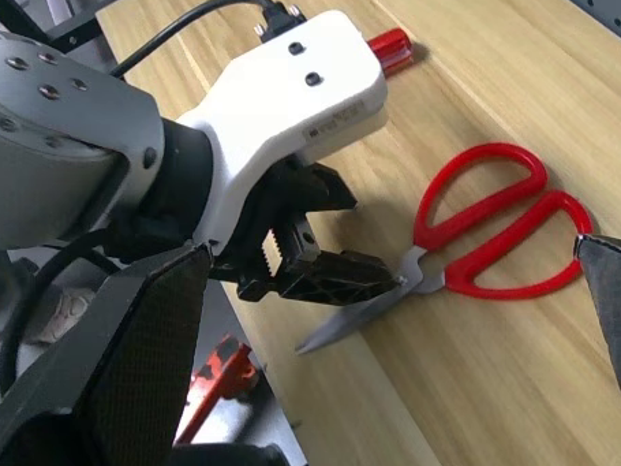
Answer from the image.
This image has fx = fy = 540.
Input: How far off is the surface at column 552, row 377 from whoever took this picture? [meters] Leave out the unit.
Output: 0.247
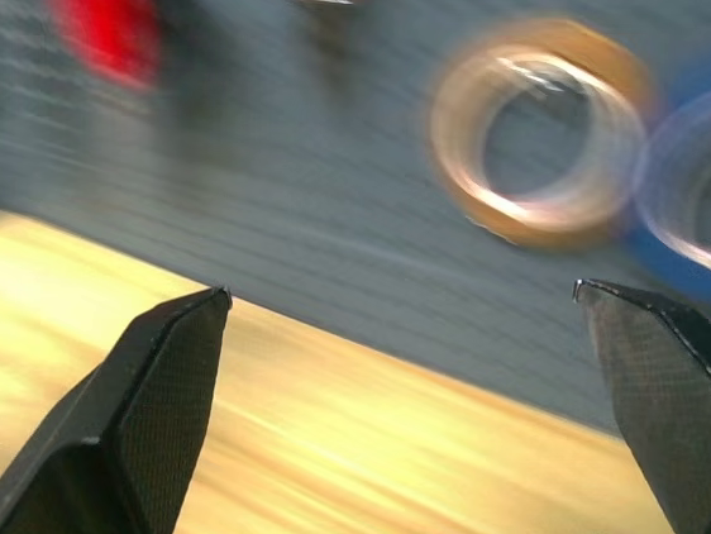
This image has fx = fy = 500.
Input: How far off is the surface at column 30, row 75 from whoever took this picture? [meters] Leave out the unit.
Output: 0.413
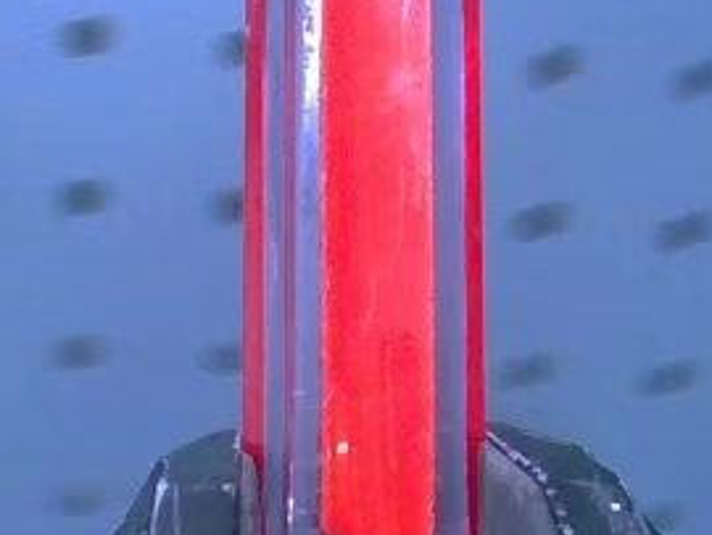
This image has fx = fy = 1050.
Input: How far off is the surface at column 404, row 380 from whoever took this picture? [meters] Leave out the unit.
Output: 0.094
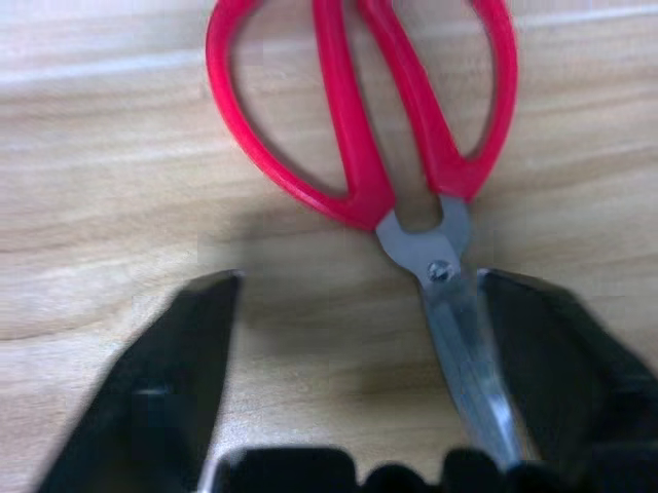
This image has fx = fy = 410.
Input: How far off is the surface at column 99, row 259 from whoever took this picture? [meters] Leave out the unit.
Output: 0.117
